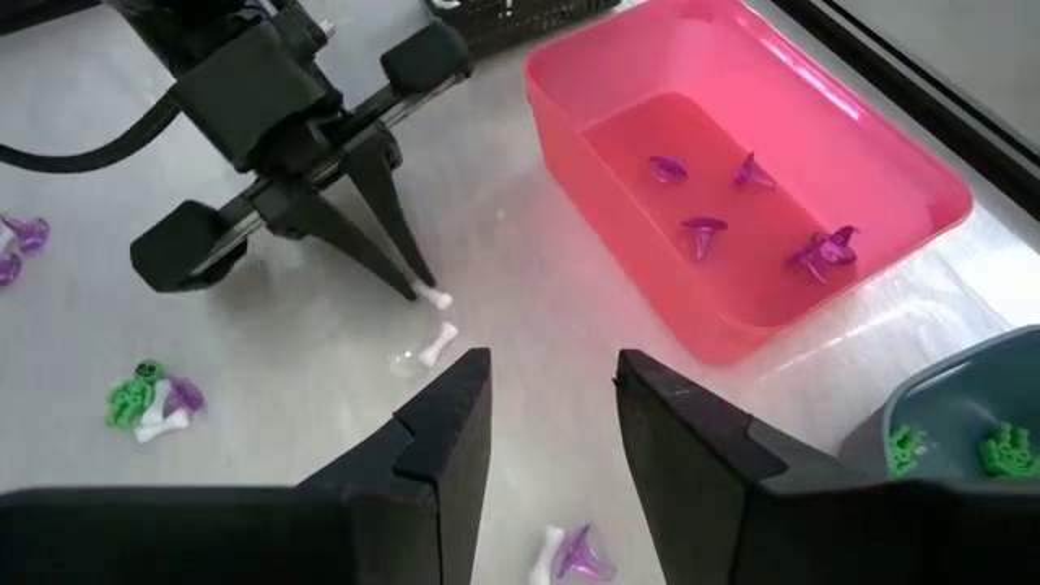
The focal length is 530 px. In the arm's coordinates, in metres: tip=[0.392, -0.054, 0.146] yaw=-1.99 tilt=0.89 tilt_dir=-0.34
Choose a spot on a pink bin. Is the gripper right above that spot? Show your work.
Pink bin: at (676, 82)
Spot straight below the gripper: (574, 493)
Offset right in the picture ≈ 0.078 m
Offset up in the picture ≈ 0.241 m
Picture right, in the arm's axes = (cos(yaw), sin(yaw)) = (cos(-1.99), sin(-1.99)) = (-0.407, -0.913)
Picture up, in the arm's axes = (-sin(yaw), cos(yaw)) = (0.913, -0.407)
Move = offset right × picture right + offset up × picture up = 0.078 × (-0.407, -0.913) + 0.241 × (0.913, -0.407) = (0.188, -0.169) m
Target = tip + move = (0.392, -0.054) + (0.188, -0.169) = (0.580, -0.223) m
Distance to move = √(0.188² + (-0.169)²) = 0.253 m
Lined up (within 0.02 m)? 0.253 ≥ 0.02, so no
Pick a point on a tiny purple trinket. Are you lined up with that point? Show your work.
Tiny purple trinket: at (579, 559)
Spot straight below the gripper: (574, 493)
Offset right in the picture ≈ 0.001 m
Offset up in the picture ≈ -0.027 m
Picture right, in the arm's axes = (cos(yaw), sin(yaw)) = (cos(-1.99), sin(-1.99)) = (-0.407, -0.913)
Picture up, in the arm's axes = (-sin(yaw), cos(yaw)) = (0.913, -0.407)
Move = offset right × picture right + offset up × picture up = 0.001 × (-0.407, -0.913) + (-0.027) × (0.913, -0.407) = (-0.025, 0.010) m
Target = tip + move = (0.392, -0.054) + (-0.025, 0.010) = (0.367, -0.044) m
Distance to move = √((-0.025)² + 0.010²) = 0.027 m
Lined up (within 0.02 m)? 0.027 ≥ 0.02, so no
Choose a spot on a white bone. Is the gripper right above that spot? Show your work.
White bone: at (449, 332)
Spot straight below the gripper: (574, 493)
Offset right in the picture ≈ -0.060 m
Offset up in the picture ≈ 0.078 m
Picture right, in the arm's axes = (cos(yaw), sin(yaw)) = (cos(-1.99), sin(-1.99)) = (-0.407, -0.913)
Picture up, in the arm's axes = (-sin(yaw), cos(yaw)) = (0.913, -0.407)
Move = offset right × picture right + offset up × picture up = -0.060 × (-0.407, -0.913) + 0.078 × (0.913, -0.407) = (0.096, 0.023) m
Target = tip + move = (0.392, -0.054) + (0.096, 0.023) = (0.488, -0.031) m
Distance to move = √(0.096² + 0.023²) = 0.099 m
Lined up (within 0.02 m)? 0.099 ≥ 0.02, so no
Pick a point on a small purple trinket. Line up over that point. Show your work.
Small purple trinket: at (706, 226)
Spot straight below the gripper: (574, 493)
Offset right in the picture ≈ 0.079 m
Offset up in the picture ≈ 0.135 m
Picture right, in the arm's axes = (cos(yaw), sin(yaw)) = (cos(-1.99), sin(-1.99)) = (-0.407, -0.913)
Picture up, in the arm's axes = (-sin(yaw), cos(yaw)) = (0.913, -0.407)
Move = offset right × picture right + offset up × picture up = 0.079 × (-0.407, -0.913) + 0.135 × (0.913, -0.407) = (0.091, -0.127) m
Target = tip + move = (0.392, -0.054) + (0.091, -0.127) = (0.483, -0.181) m
Distance to move = √(0.091² + (-0.127)²) = 0.156 m
Lined up to begin with (within 0.02 m)? 0.156 ≥ 0.02, so no
